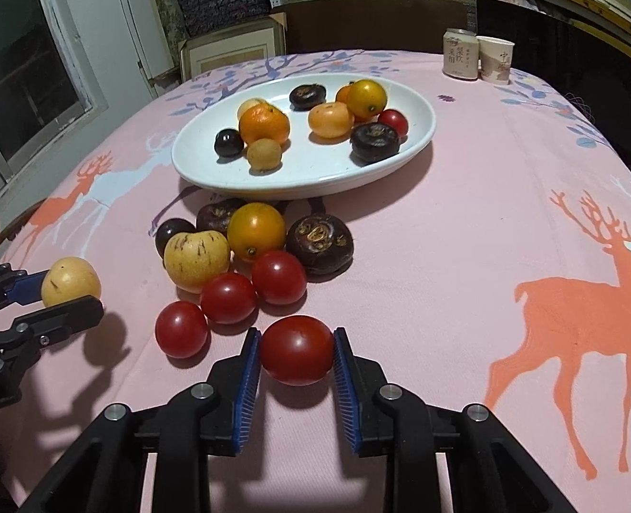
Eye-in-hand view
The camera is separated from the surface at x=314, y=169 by 23.7 cm.
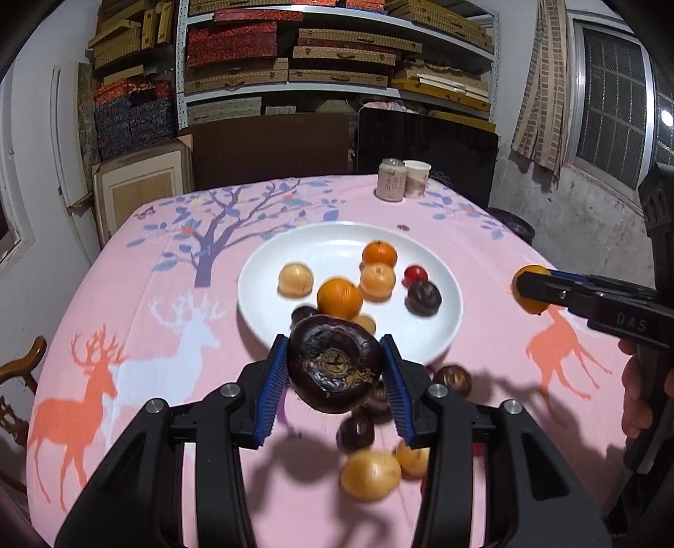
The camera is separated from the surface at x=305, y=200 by 54.3 cm.
